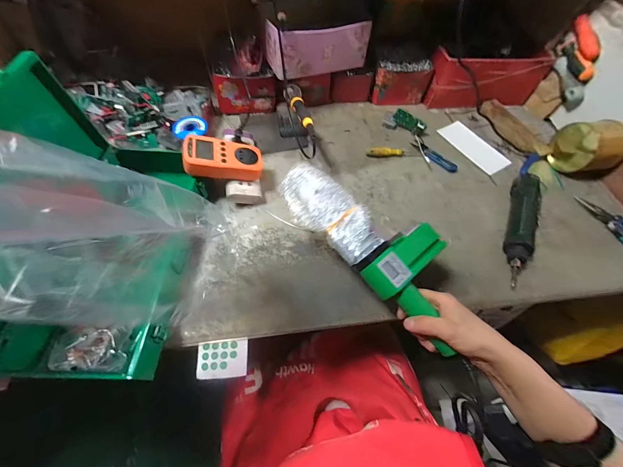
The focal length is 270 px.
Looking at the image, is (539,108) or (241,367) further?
(539,108)

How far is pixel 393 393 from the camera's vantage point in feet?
1.61

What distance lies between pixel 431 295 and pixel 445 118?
481 millimetres

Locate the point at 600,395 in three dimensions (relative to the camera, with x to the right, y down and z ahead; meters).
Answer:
(0.744, 0.418, 0.684)

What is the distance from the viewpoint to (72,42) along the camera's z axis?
1.897ft

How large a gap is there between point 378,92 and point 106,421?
1.34 metres

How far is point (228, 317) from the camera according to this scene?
40.0 cm

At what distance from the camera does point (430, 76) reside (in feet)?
1.98

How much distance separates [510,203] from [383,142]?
275 mm

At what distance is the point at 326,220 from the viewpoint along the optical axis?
1.209 ft

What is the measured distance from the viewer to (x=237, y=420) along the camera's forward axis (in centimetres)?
47.2

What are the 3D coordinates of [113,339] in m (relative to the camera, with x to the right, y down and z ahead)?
(-0.256, 0.137, 0.343)

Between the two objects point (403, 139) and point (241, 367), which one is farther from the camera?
point (403, 139)

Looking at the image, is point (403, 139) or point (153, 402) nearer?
point (403, 139)

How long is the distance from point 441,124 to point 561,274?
0.39 meters

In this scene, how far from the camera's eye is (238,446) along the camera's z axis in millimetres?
428

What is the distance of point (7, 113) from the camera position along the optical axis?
0.47m

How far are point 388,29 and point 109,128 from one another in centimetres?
65.7

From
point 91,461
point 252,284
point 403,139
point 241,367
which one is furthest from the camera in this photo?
point 91,461

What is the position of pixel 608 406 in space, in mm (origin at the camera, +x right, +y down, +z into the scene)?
(734, 428, 657)

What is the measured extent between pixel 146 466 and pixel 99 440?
0.606 feet

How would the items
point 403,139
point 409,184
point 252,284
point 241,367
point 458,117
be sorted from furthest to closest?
point 458,117 > point 403,139 > point 409,184 > point 252,284 > point 241,367

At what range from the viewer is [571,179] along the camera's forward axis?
21.98 inches
